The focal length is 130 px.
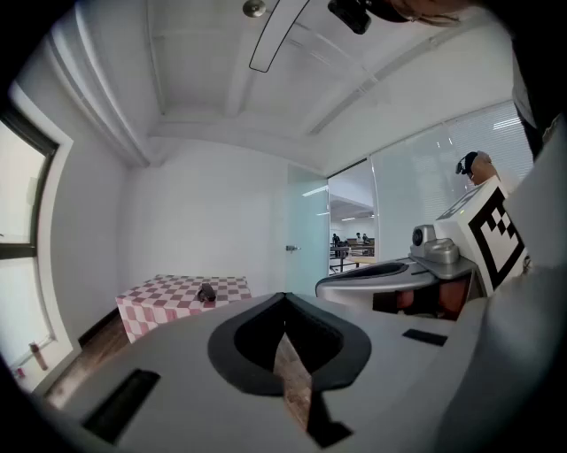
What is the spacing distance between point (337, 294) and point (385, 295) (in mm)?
39

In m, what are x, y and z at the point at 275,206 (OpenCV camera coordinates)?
(-0.123, -0.320, 2.026)

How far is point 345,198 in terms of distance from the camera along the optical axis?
2948mm

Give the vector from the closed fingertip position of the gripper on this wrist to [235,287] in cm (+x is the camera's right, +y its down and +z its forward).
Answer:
(-35.6, 38.9, 78.5)

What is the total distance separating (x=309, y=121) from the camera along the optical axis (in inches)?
87.65

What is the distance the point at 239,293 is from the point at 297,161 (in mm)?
2396

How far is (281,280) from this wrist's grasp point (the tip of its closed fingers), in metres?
1.998

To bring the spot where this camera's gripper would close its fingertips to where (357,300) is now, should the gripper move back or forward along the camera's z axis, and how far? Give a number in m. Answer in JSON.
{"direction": "back", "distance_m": 0.023}

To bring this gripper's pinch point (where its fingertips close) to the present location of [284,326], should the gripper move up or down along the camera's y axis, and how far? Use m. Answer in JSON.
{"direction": "down", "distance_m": 0.028}

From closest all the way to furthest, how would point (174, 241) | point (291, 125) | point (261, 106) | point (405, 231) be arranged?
point (405, 231)
point (174, 241)
point (261, 106)
point (291, 125)

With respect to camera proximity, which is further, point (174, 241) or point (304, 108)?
point (304, 108)

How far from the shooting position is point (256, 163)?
194.3 cm

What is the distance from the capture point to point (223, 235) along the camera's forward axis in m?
1.687

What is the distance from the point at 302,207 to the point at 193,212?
1.585 meters

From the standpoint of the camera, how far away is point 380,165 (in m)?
1.503

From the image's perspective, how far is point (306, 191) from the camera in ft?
7.196

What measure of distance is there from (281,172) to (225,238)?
1.358m

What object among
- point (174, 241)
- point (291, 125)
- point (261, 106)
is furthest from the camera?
point (291, 125)

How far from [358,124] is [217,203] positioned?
255.4cm

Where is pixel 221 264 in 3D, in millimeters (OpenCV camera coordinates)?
(-819, 486, 1642)

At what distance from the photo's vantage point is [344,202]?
3.364m

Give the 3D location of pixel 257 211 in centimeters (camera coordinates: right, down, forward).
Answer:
(-37.4, -23.9, 190.8)

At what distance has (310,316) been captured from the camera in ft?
0.230

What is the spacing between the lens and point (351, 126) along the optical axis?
6.114ft

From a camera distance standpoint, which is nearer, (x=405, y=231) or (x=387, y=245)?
(x=405, y=231)

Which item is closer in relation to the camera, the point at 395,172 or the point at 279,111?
the point at 395,172

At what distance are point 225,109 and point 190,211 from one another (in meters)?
1.871
